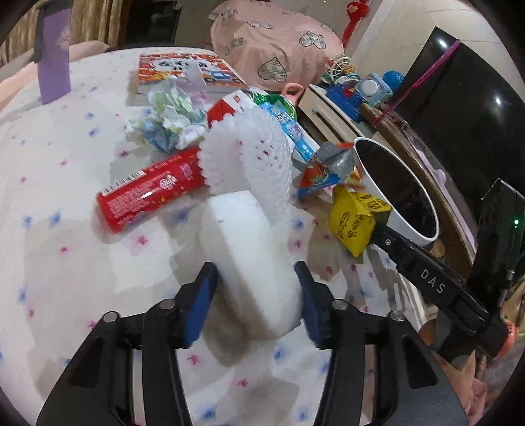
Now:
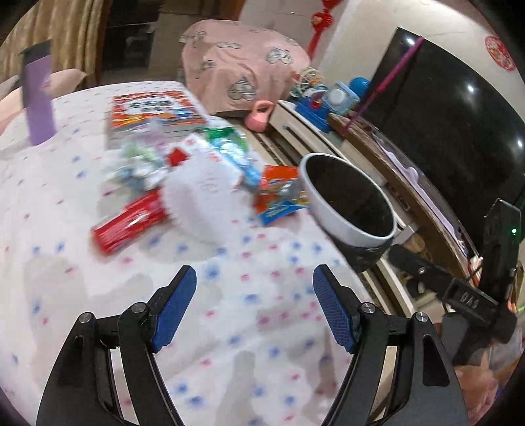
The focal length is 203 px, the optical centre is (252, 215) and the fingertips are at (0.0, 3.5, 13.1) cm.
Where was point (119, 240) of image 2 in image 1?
[132, 213]
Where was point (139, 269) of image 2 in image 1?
[156, 254]
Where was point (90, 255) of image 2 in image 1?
[92, 231]
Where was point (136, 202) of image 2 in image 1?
[160, 164]
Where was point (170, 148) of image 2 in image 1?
[208, 105]
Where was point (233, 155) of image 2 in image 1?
[283, 122]
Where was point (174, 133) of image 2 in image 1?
[211, 94]
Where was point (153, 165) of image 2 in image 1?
[189, 119]
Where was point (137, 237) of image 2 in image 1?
[157, 211]
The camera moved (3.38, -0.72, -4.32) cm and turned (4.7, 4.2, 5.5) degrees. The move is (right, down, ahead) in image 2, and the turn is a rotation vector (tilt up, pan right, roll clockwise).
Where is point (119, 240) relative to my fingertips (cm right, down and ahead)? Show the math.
Same point in image 1: (132, 213)
Lens distortion: too large to triangulate
Depth ≈ 15.2 cm
Right of the camera ≈ -11.9 cm
Down from the camera ≈ 2.3 cm
From the fingertips = (right, down, depth) - fingertips = (-11.9, 2.3, 15.2) - (0.0, 3.5, 13.1) = (-11.9, -1.2, 2.1) cm
Between the fingers? no
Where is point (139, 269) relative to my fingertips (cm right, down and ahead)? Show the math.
Same point in image 1: (156, 254)
Lens distortion: too large to triangulate
Depth ≈ 15.7 cm
Right of the camera ≈ -10.1 cm
Down from the camera ≈ 4.9 cm
From the fingertips = (right, down, depth) - fingertips = (-10.1, 4.9, 15.7) - (0.0, 3.5, 13.1) = (-10.1, 1.4, 2.6) cm
Between the fingers? no
